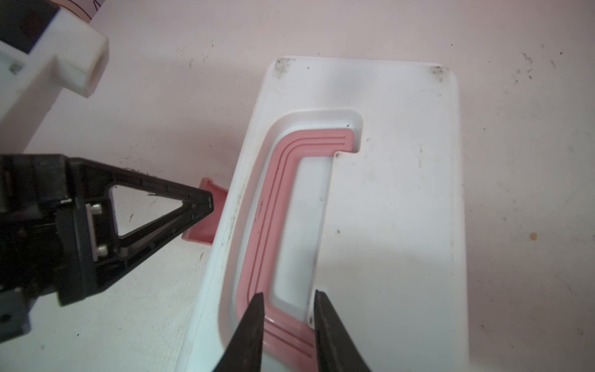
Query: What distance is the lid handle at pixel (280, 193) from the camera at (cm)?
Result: 14.4 centimetres
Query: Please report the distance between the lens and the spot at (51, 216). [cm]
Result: 9.4 centimetres
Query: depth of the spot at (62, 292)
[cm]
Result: 9.5 centimetres
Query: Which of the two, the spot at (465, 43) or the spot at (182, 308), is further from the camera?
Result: The spot at (465, 43)
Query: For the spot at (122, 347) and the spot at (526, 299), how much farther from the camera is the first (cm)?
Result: 4.1 centimetres
